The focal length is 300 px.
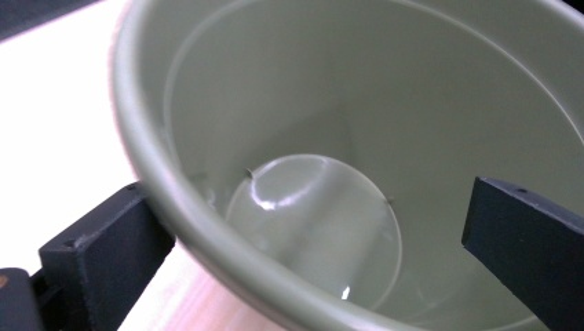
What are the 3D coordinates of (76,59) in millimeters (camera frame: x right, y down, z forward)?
(-271, -133, 373)

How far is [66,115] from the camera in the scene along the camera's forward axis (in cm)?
32.3

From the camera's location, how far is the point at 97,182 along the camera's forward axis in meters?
0.28

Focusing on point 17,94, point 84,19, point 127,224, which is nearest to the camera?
point 127,224

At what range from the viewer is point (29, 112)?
319 mm

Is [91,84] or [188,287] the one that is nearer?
[188,287]

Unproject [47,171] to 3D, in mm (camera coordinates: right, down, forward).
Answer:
(-234, 6, 283)

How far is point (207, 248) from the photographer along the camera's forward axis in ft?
0.22

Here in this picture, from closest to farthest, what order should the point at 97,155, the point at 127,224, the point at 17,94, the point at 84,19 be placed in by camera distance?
the point at 127,224, the point at 97,155, the point at 17,94, the point at 84,19

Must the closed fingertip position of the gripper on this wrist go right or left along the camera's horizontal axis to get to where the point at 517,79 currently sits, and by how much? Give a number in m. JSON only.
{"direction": "right", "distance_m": 0.122}

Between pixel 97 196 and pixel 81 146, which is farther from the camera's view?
pixel 81 146

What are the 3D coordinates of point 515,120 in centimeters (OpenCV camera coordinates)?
(13.2, -2.7, 17.5)

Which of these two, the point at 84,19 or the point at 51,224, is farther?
the point at 84,19

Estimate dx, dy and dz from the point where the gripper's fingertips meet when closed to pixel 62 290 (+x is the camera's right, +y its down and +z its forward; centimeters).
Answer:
(-5.1, 1.5, -6.0)

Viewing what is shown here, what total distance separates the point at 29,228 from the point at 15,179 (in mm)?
56

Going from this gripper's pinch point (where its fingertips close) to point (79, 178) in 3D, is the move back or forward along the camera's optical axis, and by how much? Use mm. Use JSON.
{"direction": "forward", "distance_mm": 170}

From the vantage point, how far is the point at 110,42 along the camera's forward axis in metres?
0.40

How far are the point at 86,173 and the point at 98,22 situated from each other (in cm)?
25.9

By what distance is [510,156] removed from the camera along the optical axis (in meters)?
0.17

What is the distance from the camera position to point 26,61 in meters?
0.36

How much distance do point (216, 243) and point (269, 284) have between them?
0.01 metres

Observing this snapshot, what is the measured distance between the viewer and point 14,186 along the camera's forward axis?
0.888 feet

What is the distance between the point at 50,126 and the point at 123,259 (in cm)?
33.7

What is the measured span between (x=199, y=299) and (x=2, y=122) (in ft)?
0.92

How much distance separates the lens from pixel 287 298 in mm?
61

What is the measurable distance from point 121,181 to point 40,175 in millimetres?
74

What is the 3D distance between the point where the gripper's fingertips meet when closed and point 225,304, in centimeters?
17.7
